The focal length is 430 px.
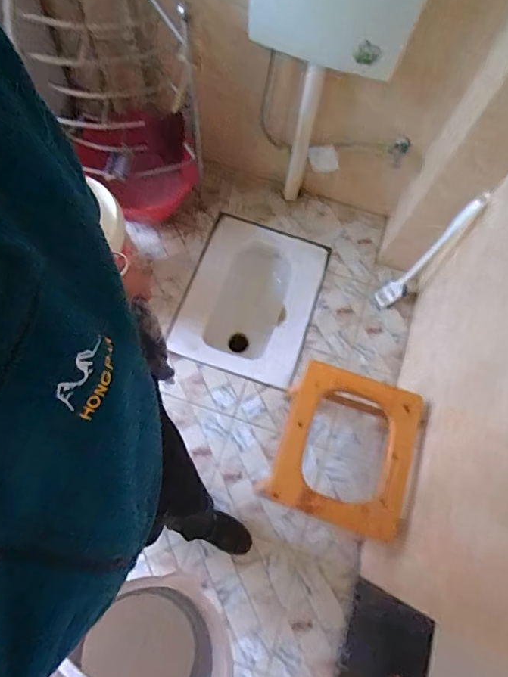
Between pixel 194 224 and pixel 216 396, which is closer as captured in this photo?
pixel 216 396

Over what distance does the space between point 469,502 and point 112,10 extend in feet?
4.644

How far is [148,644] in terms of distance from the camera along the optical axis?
0.745 meters

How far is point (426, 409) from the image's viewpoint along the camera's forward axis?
105.1 centimetres

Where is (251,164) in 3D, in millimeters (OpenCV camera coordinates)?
(-8, -629, 1554)

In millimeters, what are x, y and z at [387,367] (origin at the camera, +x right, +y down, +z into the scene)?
(438, 94, 1417)

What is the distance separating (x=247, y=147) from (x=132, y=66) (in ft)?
1.471

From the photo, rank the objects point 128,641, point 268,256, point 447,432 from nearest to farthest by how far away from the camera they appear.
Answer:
point 128,641
point 447,432
point 268,256

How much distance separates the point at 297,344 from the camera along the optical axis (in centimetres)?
148.3

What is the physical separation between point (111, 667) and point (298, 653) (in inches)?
24.19

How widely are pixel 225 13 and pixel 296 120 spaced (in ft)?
1.124

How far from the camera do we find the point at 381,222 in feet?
5.026

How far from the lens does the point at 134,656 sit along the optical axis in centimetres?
73.3

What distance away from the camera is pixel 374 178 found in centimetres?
140.0

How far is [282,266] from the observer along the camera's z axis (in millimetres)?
1577

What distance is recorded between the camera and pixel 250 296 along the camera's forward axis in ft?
5.330

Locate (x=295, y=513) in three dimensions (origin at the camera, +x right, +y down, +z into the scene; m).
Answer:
(0.121, 0.506, 1.250)

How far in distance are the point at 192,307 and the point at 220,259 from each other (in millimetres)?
218

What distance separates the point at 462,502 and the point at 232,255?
1.113m

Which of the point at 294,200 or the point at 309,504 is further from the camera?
the point at 294,200

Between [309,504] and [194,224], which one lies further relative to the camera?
[194,224]

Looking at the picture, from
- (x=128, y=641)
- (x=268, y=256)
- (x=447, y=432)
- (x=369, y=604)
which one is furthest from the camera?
(x=268, y=256)

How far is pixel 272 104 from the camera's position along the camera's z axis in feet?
4.194
